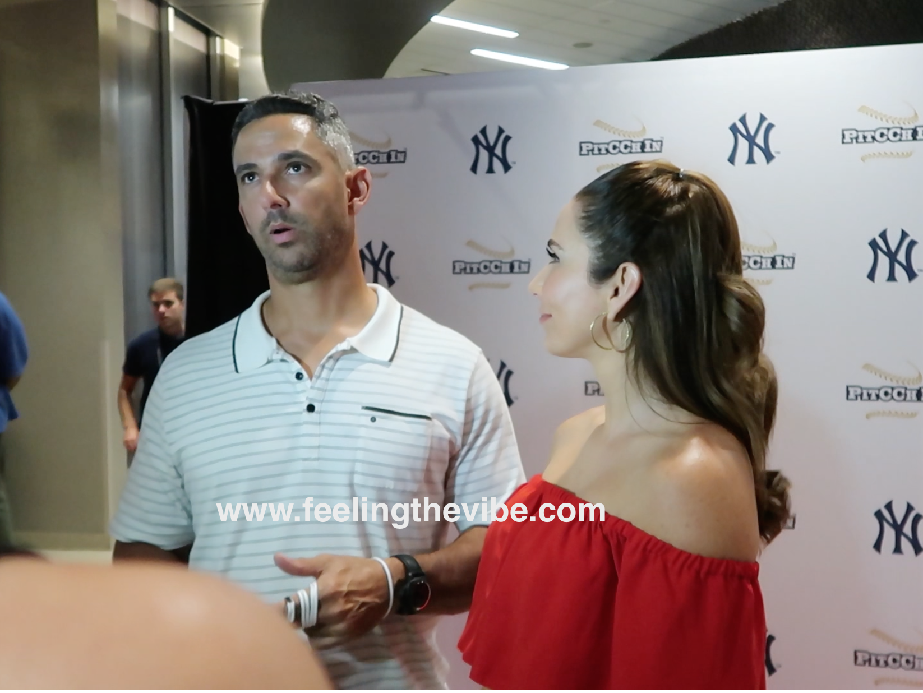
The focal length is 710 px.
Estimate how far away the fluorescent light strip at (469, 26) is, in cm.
263.7
